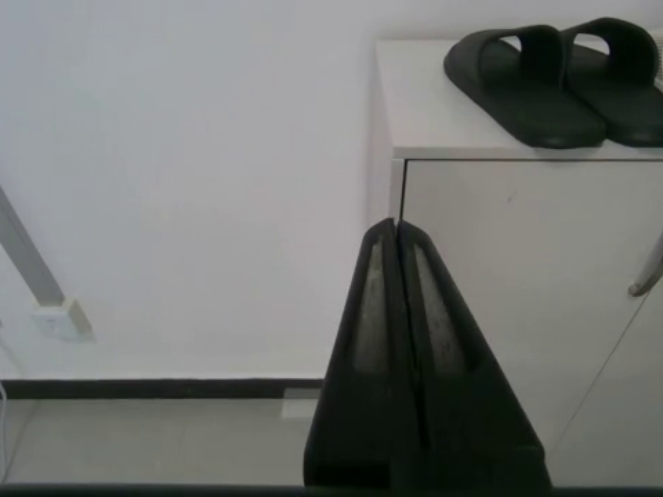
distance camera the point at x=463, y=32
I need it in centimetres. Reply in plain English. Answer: The point at x=463, y=32 has a depth from the camera of 49.4 centimetres.
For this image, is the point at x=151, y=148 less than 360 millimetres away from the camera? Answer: No.
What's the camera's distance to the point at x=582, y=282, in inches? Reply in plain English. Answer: The range from the camera to the point at x=582, y=282 is 14.3 inches.
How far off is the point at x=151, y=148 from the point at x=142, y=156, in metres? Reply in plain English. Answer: The actual distance between the point at x=142, y=156 and the point at x=151, y=148 is close to 0.017 metres.
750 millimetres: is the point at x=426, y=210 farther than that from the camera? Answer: No.
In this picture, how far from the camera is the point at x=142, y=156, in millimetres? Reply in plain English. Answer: Along the camera's viewing axis, the point at x=142, y=156 is 585 millimetres out.
